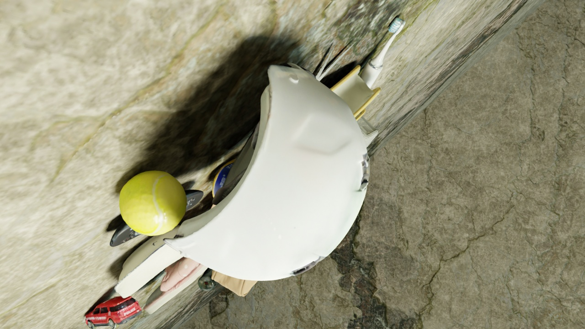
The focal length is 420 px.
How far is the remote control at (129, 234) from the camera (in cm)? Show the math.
Edge pixels: (110, 241), (202, 192)
Actual size across the view ≈ 13.1 cm
Apparent size = sqrt((202 - 110)^2 + (241 - 192)^2) = 104 px
Distance = focal length * actual size / apparent size = 420 * 13.1 / 104 = 52.9 cm
